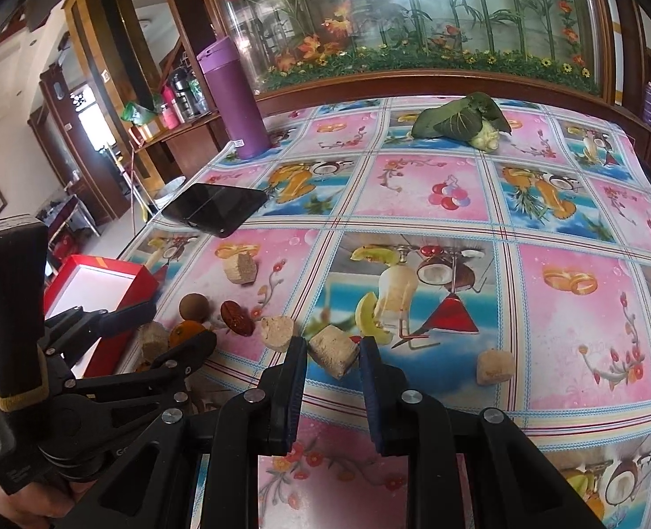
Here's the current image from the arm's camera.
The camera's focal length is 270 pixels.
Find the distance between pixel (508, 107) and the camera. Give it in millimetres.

316 mm.

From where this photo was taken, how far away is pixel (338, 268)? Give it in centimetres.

20.5 cm.

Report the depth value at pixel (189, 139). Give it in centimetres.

131.1 cm.

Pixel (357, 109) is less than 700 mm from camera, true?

Yes.

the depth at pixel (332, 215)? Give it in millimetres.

254 mm.

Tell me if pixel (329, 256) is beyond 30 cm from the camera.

No.

